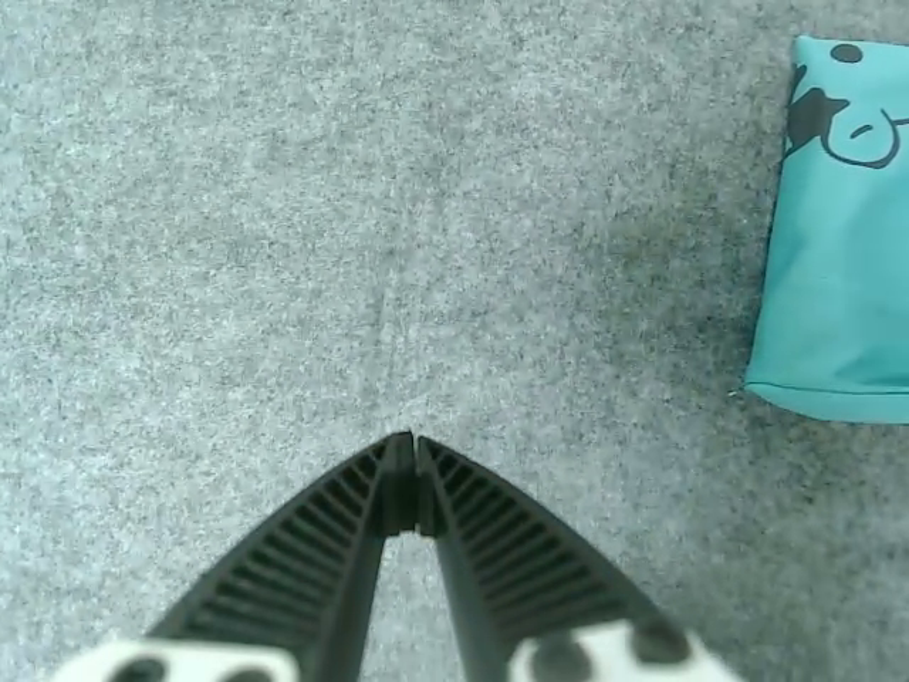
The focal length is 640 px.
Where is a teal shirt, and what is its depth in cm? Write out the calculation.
Location: (840, 242)
Edge pixels: (826, 40), (826, 419)
Apparent size = 419 - 40 = 379 px
True size: about 14.2 cm
Distance = focal length * true size / apparent size = 640 * 14.2 / 379 = 24.0 cm
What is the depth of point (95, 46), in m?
0.29
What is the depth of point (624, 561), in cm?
26.1
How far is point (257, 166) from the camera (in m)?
0.28
